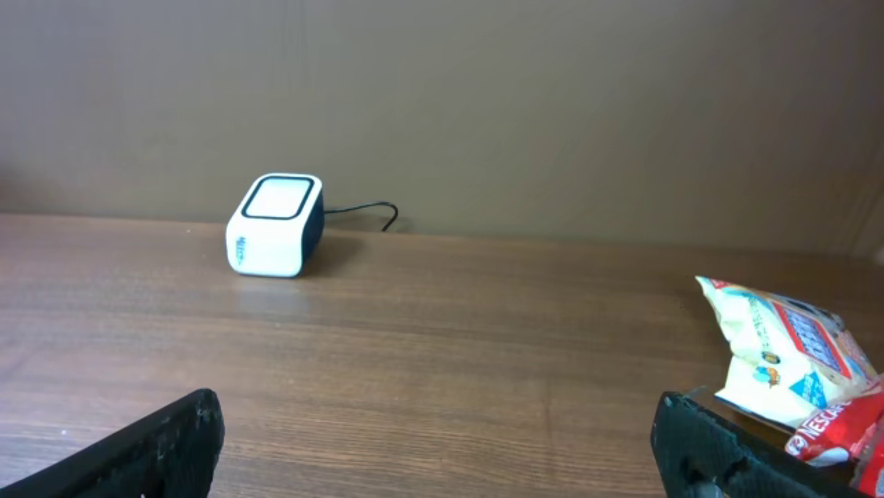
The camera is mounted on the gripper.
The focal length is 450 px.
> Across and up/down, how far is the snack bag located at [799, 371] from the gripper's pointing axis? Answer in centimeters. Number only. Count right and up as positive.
[26.7, -14.9]
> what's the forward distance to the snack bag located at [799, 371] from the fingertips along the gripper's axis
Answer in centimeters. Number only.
19.2
